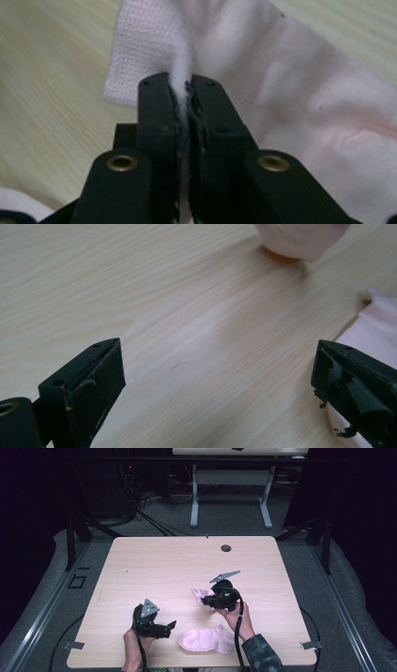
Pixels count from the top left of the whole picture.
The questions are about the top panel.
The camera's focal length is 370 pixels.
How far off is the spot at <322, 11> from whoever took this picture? 0.218 meters
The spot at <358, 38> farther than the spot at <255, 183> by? 0.142 meters
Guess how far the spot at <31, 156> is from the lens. 0.207 meters
